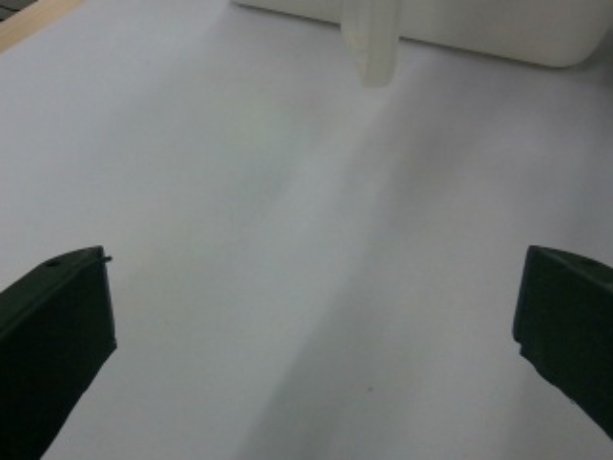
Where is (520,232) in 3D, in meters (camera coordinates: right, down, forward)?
(0.100, 0.001, 0.202)

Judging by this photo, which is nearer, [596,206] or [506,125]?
[596,206]

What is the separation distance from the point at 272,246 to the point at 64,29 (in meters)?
0.286

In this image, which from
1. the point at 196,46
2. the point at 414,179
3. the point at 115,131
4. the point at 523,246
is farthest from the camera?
the point at 196,46

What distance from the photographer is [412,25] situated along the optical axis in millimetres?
280

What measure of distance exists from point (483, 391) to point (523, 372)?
0.72 inches

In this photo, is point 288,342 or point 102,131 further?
point 102,131

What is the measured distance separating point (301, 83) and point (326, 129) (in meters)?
0.049

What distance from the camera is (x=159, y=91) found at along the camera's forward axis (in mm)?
279

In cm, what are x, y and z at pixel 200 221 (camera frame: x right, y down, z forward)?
(-5.5, -0.4, 21.2)

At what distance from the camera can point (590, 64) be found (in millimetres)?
272

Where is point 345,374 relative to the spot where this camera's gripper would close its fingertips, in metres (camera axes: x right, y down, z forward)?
(0.013, 0.050, 0.052)

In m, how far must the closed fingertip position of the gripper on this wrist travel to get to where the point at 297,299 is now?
0.075

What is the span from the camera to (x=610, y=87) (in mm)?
259

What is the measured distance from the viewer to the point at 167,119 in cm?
26.1

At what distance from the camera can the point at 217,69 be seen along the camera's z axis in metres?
0.291

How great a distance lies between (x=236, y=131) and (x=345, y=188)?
0.080 meters

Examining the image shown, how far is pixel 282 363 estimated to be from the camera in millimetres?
169

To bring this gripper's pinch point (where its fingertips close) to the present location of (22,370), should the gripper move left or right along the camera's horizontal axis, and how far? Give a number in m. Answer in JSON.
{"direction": "left", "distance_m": 0.046}

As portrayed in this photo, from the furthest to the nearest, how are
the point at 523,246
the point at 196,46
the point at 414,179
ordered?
the point at 196,46 → the point at 414,179 → the point at 523,246

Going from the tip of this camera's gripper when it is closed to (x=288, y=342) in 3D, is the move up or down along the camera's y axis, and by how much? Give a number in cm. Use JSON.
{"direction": "down", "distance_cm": 3.9}

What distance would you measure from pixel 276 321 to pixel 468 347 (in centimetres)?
7.9

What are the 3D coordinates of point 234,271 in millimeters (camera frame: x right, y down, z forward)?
(-34, 19, 195)

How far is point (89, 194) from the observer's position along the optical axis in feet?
0.739

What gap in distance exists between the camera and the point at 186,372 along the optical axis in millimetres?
167

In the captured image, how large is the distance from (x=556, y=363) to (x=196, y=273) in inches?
5.88

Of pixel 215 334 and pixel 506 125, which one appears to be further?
pixel 506 125
